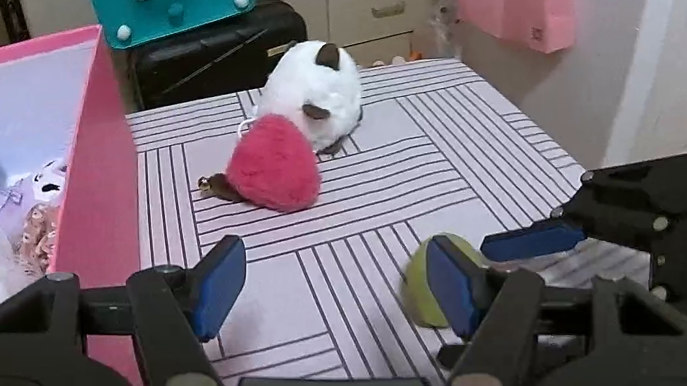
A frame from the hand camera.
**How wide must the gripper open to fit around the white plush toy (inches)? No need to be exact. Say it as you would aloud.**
three inches

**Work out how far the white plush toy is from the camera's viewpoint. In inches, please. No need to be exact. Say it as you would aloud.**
thirteen inches

